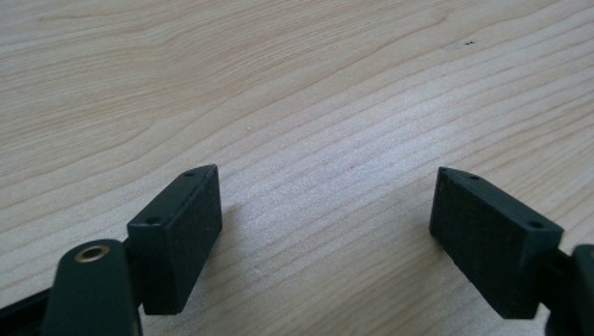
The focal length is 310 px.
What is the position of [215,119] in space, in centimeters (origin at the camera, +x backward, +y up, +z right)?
(-13.1, 2.1, -3.5)

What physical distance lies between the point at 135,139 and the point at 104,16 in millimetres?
81

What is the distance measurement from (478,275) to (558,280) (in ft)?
0.061

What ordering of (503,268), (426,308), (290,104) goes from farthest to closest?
(290,104) → (426,308) → (503,268)

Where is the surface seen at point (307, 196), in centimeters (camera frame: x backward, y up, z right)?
(-11.5, -1.1, 0.4)

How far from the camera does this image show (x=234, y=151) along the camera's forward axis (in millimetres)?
124

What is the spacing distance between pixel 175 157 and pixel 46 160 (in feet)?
0.164

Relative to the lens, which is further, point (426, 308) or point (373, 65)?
point (373, 65)

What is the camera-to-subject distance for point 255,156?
123 mm

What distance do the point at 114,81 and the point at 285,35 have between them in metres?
0.084

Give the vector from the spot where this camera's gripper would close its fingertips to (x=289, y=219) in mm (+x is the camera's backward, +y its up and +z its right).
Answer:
(3, -11, -12)

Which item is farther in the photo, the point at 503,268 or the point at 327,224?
the point at 327,224

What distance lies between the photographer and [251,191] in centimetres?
11.6

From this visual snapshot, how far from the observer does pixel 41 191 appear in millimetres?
113

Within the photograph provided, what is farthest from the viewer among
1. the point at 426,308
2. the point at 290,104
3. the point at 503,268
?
the point at 290,104

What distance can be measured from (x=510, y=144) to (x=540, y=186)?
0.064 ft

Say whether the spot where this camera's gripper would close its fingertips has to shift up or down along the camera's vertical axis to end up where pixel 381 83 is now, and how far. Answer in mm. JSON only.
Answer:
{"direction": "up", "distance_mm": 46}

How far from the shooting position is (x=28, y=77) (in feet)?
0.449

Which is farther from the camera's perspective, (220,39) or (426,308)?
(220,39)

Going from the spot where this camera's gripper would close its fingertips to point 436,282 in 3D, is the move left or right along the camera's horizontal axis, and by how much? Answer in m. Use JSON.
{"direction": "right", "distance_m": 0.037}

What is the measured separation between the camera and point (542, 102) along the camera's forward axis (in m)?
0.134

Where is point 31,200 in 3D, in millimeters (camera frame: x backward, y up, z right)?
(-111, -12, -98)

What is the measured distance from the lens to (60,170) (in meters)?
0.117

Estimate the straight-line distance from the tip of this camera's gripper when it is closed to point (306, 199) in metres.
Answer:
0.008

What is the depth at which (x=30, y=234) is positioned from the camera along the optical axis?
10.5 cm

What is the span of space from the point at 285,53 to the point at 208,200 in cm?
9.4

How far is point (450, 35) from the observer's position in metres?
0.153
